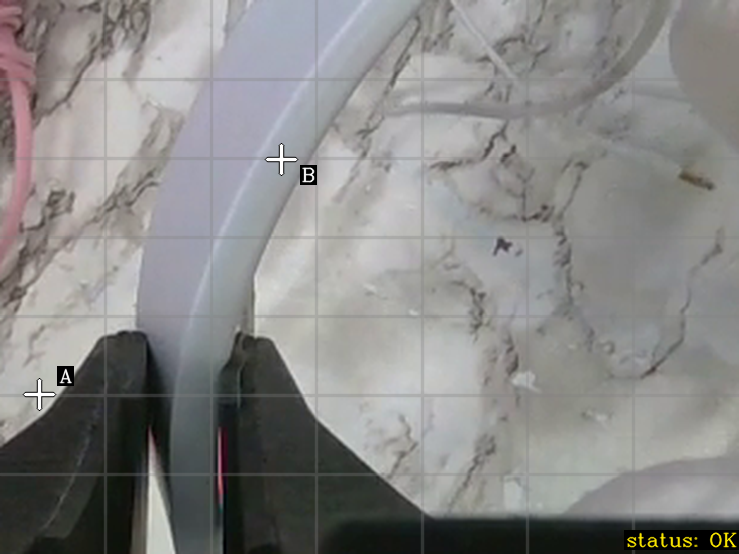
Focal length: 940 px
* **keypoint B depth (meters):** 0.12
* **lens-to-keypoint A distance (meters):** 0.37
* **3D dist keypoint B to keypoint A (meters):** 0.28
